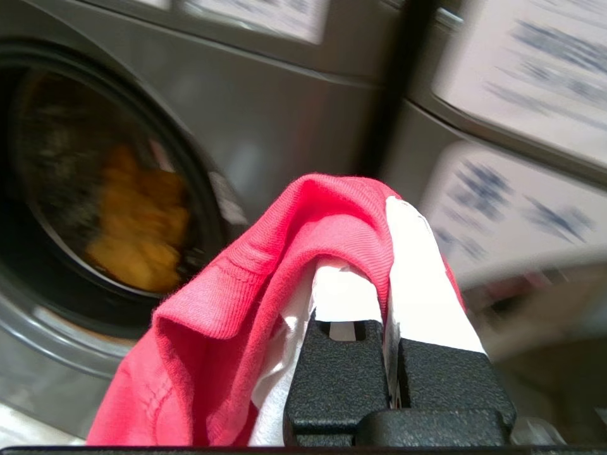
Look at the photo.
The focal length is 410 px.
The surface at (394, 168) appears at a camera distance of 0.395 meters.
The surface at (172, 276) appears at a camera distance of 0.850 meters.
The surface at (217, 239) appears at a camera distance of 0.484 meters.
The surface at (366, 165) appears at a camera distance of 0.412 meters.
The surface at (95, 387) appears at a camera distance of 0.739 meters.
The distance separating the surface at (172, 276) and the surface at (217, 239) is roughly 0.409 meters.
